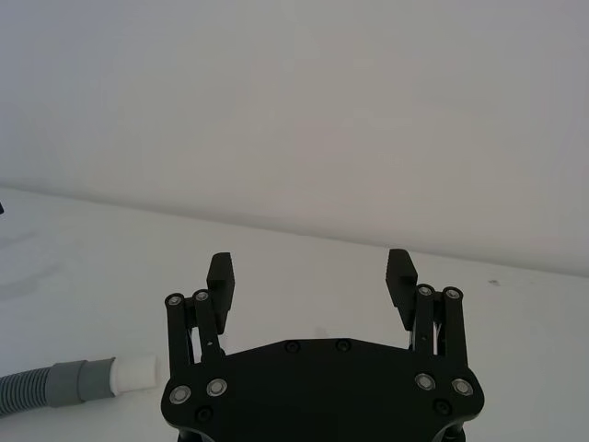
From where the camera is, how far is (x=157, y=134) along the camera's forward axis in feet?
1.25

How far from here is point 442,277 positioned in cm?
37.4

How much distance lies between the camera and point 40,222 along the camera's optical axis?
39.0 centimetres

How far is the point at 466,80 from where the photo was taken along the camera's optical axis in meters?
0.31

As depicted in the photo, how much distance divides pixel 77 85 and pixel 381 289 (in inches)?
14.38

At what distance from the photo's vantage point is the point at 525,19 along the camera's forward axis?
28.0 centimetres

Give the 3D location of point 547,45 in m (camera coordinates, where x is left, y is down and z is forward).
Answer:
(-0.203, -0.142, 0.289)

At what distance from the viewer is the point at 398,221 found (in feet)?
1.34

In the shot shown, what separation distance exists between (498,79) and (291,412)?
0.33 metres

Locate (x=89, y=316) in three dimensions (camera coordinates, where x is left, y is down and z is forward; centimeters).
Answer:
(16.9, 7.8, 29.3)

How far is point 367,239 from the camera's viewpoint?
1.414ft

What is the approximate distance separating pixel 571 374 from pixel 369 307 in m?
0.16

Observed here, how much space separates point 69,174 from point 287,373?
43.1cm

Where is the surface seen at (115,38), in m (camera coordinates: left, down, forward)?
(0.165, -0.167, 0.327)

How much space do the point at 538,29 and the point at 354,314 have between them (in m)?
0.28

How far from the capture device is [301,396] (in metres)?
0.10

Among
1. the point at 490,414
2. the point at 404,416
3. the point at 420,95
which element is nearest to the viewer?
the point at 404,416

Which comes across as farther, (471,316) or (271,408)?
(471,316)

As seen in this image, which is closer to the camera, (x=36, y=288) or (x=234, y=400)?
(x=234, y=400)

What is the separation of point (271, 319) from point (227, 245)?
10.8 cm

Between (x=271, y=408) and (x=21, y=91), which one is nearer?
(x=271, y=408)

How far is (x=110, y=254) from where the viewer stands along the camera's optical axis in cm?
35.8

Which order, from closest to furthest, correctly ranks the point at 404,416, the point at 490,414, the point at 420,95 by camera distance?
the point at 404,416
the point at 490,414
the point at 420,95
